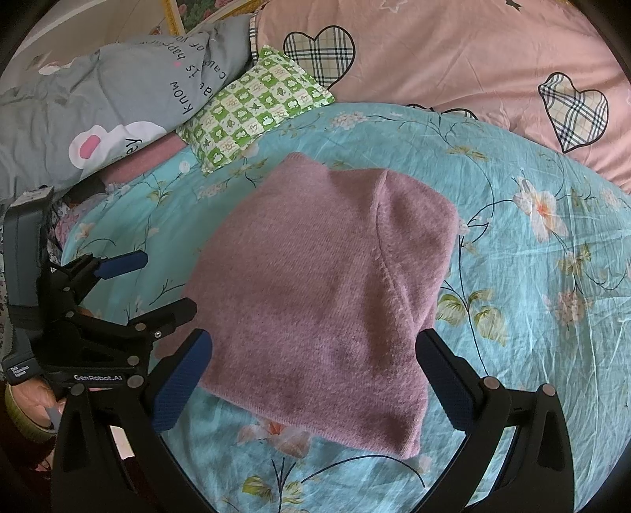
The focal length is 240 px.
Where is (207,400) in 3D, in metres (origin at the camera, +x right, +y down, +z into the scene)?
(-0.093, 0.125, 0.174)

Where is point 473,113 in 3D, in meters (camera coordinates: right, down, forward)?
(0.328, -0.300, 0.347)

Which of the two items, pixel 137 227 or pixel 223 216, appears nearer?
pixel 223 216

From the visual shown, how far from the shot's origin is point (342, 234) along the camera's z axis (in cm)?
20.9

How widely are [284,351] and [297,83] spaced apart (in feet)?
1.920

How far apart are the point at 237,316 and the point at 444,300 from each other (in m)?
0.185

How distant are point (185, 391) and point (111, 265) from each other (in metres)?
0.175

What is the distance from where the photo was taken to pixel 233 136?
479 mm

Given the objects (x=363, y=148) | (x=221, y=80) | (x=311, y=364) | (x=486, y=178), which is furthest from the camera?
(x=221, y=80)

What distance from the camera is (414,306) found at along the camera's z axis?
0.157m

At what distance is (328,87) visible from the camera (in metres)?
0.491

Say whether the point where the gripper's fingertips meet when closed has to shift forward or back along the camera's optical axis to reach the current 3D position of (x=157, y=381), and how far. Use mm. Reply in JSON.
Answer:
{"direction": "back", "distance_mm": 66}

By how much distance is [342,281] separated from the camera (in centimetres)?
17.5

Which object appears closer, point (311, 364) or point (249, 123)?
point (311, 364)

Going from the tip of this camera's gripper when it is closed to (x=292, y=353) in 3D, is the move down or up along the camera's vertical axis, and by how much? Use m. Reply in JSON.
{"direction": "down", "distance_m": 0.029}

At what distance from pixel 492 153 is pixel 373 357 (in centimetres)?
38.5

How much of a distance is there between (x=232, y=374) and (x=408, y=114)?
1.692 feet

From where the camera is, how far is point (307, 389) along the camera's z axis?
14.2 centimetres

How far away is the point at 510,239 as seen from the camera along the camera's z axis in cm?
22.7

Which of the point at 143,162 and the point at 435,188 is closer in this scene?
the point at 435,188

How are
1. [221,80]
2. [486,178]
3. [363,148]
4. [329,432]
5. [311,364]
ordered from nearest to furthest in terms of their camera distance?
1. [329,432]
2. [311,364]
3. [486,178]
4. [363,148]
5. [221,80]

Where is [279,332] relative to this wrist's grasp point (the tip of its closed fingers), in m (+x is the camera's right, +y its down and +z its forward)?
(-0.025, 0.015, 0.036)

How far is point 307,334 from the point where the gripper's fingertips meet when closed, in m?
0.030

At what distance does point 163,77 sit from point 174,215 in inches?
13.62

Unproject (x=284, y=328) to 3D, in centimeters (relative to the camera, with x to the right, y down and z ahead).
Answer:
(-2.0, 4.8, 16.4)

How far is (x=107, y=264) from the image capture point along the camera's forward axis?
0.546 ft

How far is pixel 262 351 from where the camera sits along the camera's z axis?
0.164 metres
